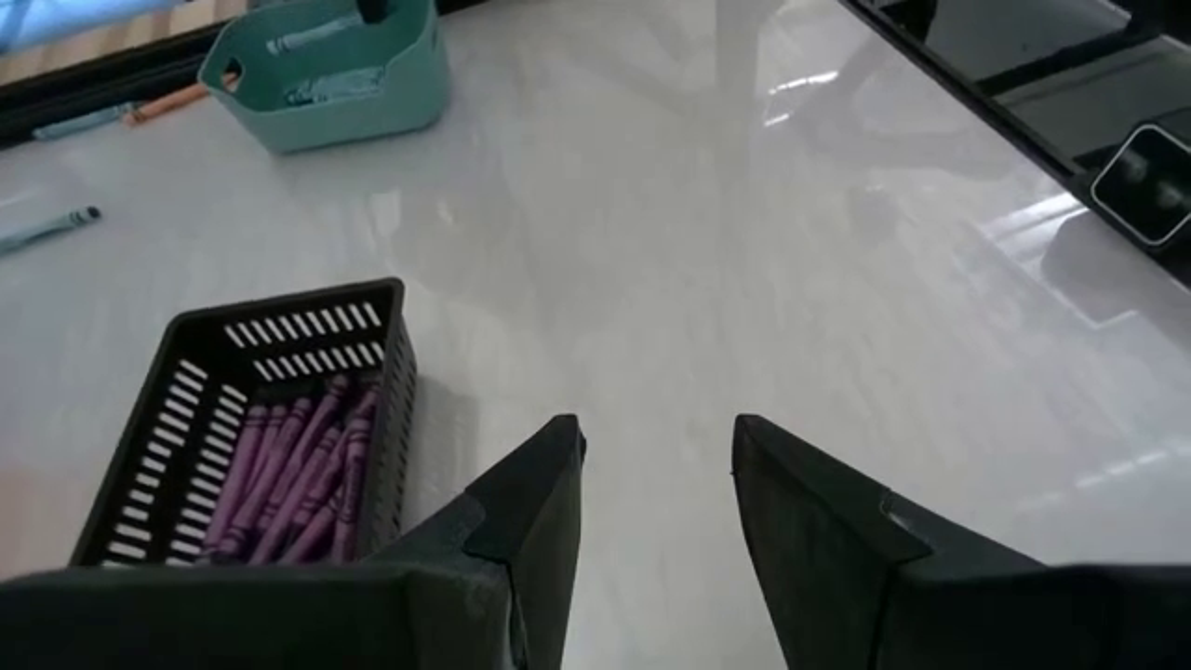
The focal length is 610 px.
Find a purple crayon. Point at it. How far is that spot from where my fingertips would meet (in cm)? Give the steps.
Where the fingertips would meet: at (656, 445), depth: about 11.0 cm
Purple crayon: at (233, 542), depth: about 25.5 cm
Forward = object depth - fingertip depth = 25.5 - 11.0 = 14.5 cm
Right of the fingertips: about -16.7 cm
Down from the fingertips: about 6.7 cm
Total distance = sqrt(forward^2 + right^2 + down^2) = sqrt(14.5^2 + (-16.7)^2 + 6.7^2) = 23.1 cm
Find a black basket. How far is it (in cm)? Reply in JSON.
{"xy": [246, 350], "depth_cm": 29.7}
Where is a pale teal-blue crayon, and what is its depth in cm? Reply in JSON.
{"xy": [101, 118], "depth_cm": 51.4}
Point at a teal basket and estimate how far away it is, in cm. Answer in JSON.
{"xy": [369, 108], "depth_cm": 41.6}
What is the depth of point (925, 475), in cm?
24.3
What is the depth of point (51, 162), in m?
0.491
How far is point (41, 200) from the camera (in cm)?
46.0
